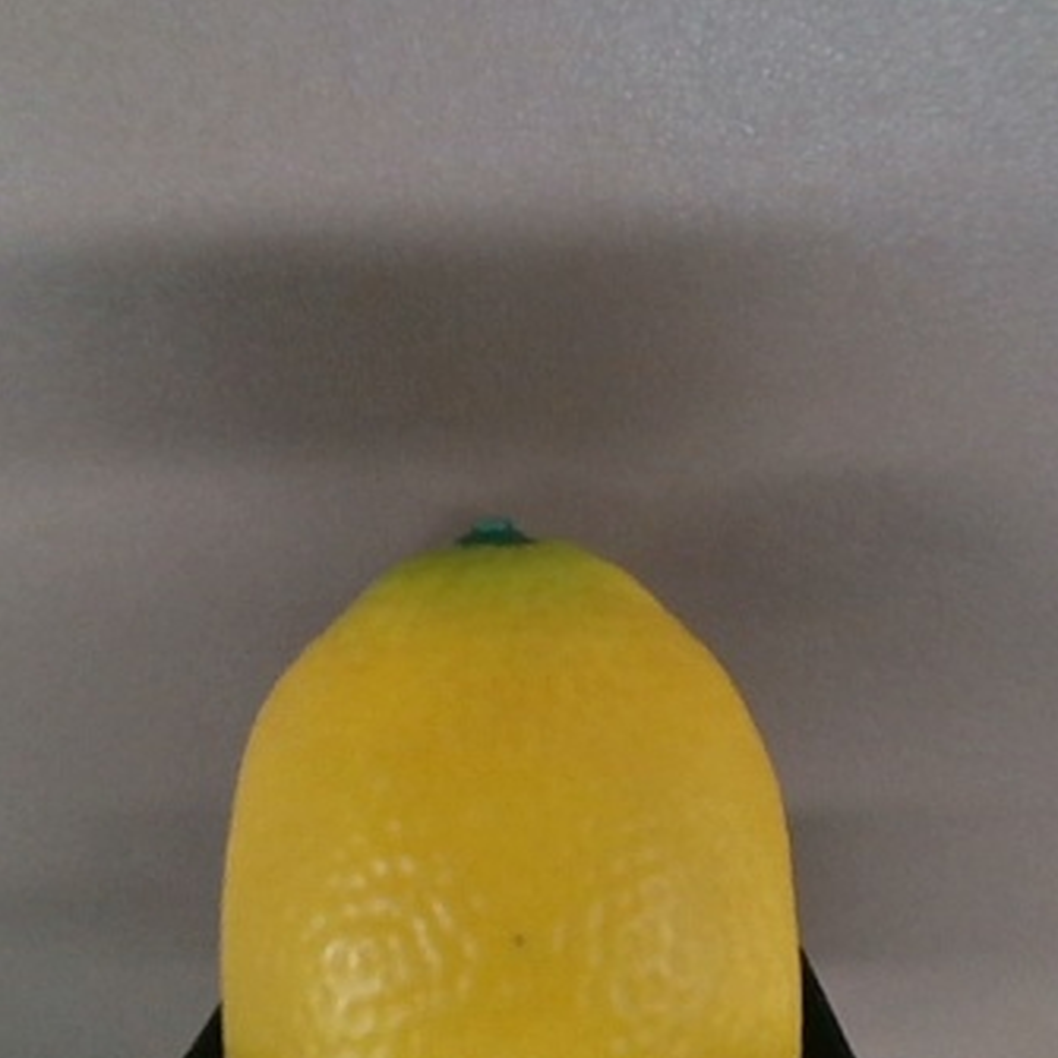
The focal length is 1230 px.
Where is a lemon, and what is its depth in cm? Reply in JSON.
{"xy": [516, 936], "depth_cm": 10.6}
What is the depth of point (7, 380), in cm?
15.9
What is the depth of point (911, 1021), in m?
0.183
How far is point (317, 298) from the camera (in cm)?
15.5
